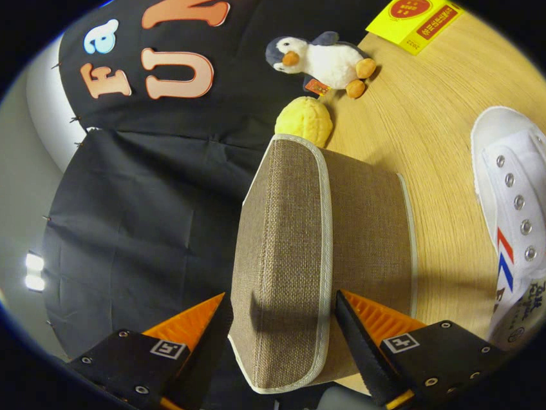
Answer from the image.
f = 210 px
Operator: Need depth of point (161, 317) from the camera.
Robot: about 28.5 inches
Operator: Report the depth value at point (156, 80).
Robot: about 25.0 inches
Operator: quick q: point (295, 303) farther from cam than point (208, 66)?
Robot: no
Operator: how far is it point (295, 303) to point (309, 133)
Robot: about 15.5 inches
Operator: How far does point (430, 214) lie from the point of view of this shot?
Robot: about 7.3 inches
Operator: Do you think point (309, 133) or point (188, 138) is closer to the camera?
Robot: point (309, 133)
